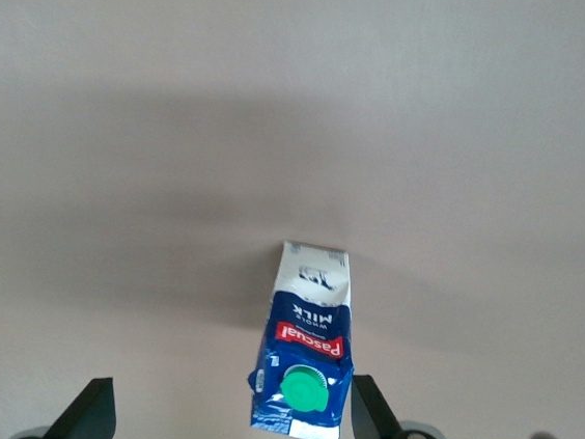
tcp to the green cap along the approach axis, how far
A rough figure will do. Tell me briefly.
The green cap is 12 centimeters ahead.
what's the in-plane offset to the green cap from the tool tip's line
A rough figure will do. Tell me briefly.
Adjust 4 centimeters right and 6 centimeters down.
